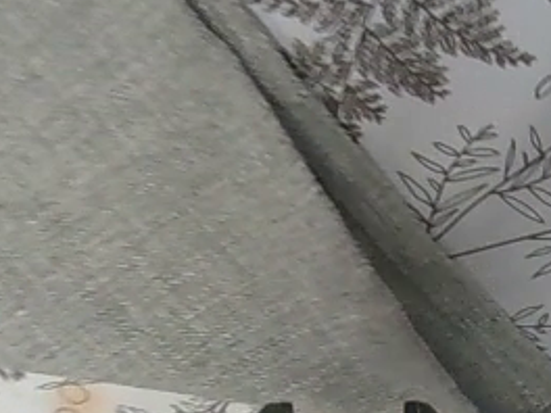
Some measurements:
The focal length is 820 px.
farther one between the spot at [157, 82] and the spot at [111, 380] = the spot at [111, 380]
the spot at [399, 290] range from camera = 6.3 in
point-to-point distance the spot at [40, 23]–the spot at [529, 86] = 3.2 in
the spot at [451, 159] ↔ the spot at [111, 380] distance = 3.4 in
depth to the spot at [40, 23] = 5.7 in
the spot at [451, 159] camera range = 5.8 in
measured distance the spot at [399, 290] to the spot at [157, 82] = 2.3 in
